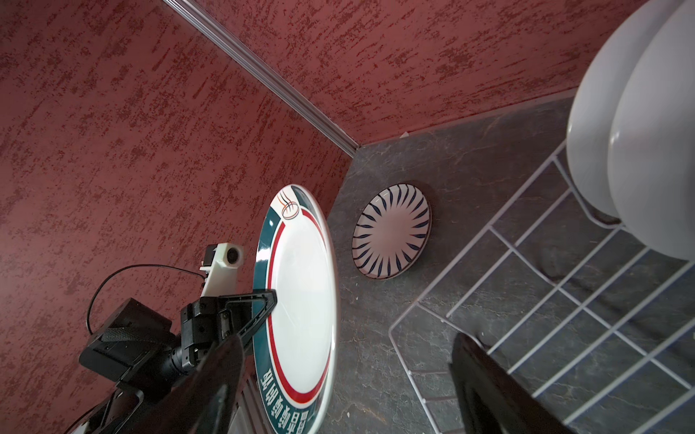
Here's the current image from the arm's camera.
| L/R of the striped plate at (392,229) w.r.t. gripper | Right |
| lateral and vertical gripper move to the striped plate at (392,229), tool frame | 4.2 inches to the right; 6.9 inches down |
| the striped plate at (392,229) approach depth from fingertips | 14.9 inches |
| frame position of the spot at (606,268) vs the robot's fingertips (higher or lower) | Higher |
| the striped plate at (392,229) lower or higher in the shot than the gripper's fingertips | Higher |
